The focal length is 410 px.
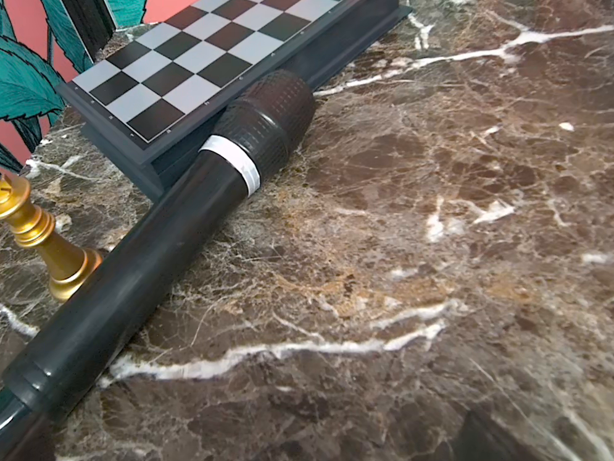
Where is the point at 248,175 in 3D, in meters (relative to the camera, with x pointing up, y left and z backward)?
(0.027, 0.032, -0.212)

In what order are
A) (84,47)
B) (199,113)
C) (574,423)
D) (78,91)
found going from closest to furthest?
(574,423)
(199,113)
(78,91)
(84,47)

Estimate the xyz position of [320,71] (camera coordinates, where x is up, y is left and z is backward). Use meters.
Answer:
(0.102, -0.008, -0.281)

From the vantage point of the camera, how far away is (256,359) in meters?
0.183

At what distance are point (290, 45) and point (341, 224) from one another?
117mm

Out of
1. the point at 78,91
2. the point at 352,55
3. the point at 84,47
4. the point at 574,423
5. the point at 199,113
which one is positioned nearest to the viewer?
the point at 574,423

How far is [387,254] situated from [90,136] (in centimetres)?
22.6

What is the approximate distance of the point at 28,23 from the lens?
13.60 inches

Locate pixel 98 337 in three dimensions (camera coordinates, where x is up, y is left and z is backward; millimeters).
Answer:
(-42, 89, -169)

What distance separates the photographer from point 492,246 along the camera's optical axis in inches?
8.04

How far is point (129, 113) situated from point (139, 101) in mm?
11

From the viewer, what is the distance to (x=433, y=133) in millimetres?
251

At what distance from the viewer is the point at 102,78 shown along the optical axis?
0.267 metres

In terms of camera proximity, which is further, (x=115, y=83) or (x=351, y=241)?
(x=115, y=83)

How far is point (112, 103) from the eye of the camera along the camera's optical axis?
0.814 ft

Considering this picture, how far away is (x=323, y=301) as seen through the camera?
196mm

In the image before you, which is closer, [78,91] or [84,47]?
[78,91]

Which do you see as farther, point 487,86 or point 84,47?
point 84,47

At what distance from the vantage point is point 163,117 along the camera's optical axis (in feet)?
0.767

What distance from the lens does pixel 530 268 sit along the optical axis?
19.6 cm

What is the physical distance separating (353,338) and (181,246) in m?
0.086

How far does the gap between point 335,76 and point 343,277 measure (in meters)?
0.155

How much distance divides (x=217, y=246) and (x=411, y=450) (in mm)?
123
